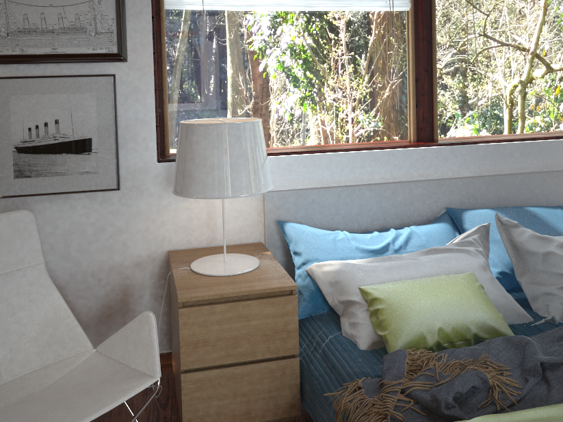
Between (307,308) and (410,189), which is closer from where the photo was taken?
(307,308)

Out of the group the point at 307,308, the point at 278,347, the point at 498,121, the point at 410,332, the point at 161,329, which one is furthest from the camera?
the point at 498,121

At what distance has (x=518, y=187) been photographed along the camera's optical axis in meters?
3.07

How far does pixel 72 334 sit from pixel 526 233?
1858 mm

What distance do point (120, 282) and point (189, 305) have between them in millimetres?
665

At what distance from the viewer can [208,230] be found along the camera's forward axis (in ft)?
9.07

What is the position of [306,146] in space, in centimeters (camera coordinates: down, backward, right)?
(-32, -294, 12)

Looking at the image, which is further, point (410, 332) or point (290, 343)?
point (290, 343)

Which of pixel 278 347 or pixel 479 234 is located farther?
pixel 479 234

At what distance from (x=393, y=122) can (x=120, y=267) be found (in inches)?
58.9

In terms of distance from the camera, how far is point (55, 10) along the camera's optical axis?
7.81 feet

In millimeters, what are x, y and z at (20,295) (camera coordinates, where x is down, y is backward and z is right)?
(297, -2213, -934)

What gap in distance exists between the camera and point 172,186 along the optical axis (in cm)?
268

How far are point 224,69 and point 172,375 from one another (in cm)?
138

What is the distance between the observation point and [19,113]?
243cm

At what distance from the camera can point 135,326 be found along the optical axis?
7.01 feet

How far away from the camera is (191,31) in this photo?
2697 millimetres

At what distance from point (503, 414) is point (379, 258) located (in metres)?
0.92

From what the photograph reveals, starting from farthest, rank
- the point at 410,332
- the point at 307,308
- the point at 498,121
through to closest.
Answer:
1. the point at 498,121
2. the point at 307,308
3. the point at 410,332

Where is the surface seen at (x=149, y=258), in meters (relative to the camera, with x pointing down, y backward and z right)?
(0.20, -2.73, -0.59)

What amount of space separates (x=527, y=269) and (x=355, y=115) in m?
1.05

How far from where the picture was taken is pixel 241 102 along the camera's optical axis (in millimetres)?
2821

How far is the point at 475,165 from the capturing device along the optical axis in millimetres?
3031
